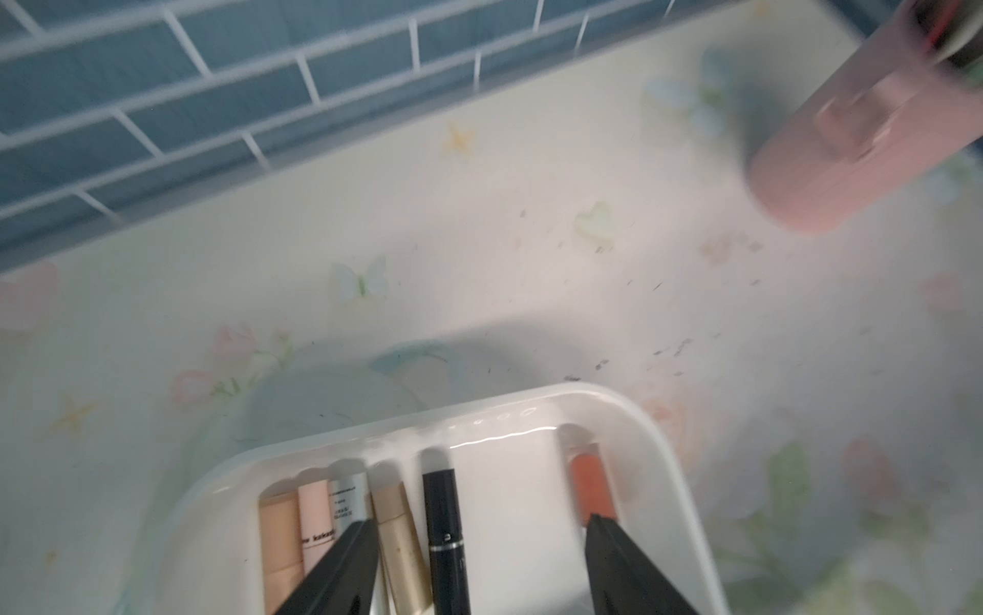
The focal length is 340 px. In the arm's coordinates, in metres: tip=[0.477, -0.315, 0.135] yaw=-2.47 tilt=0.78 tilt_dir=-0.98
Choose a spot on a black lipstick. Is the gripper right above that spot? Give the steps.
Black lipstick: at (444, 527)
Spot straight below the gripper: (464, 481)
Offset right in the image ≈ -0.011 m
Offset up in the image ≈ -0.020 m
Image right, in the arm's axes = (cos(yaw), sin(yaw)) = (cos(-2.47), sin(-2.47)) = (-0.783, -0.622)
Image up, in the arm's axes = (-sin(yaw), cos(yaw)) = (0.622, -0.783)
Move = offset right * image right + offset up * image up = -0.011 * (-0.783, -0.622) + (-0.020) * (0.622, -0.783) = (-0.004, 0.023) m
Goal = tip + move = (0.477, -0.315) + (-0.004, 0.023) = (0.473, -0.292) m
Length of the move = sqrt((-0.004)^2 + 0.023^2) = 0.023 m
Lined up (within 0.02 m)? 0.023 >= 0.02, so no
